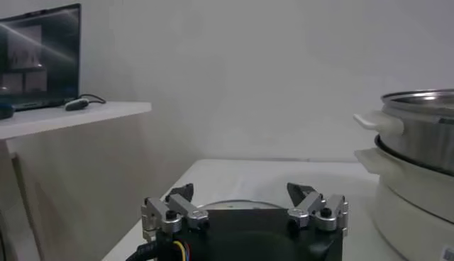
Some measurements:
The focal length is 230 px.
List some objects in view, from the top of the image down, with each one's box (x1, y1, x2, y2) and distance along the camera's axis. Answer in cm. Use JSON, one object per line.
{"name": "black laptop", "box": [0, 4, 81, 110], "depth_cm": 66.5}
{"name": "white electric steamer pot", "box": [354, 90, 454, 261], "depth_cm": 28.6}
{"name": "computer mouse", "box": [65, 99, 89, 111], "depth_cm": 46.6}
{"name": "white shelf", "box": [0, 101, 151, 140], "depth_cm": 35.2}
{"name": "computer mouse", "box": [0, 103, 15, 119], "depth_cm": 39.9}
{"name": "round plate", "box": [199, 200, 282, 210], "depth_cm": 49.2}

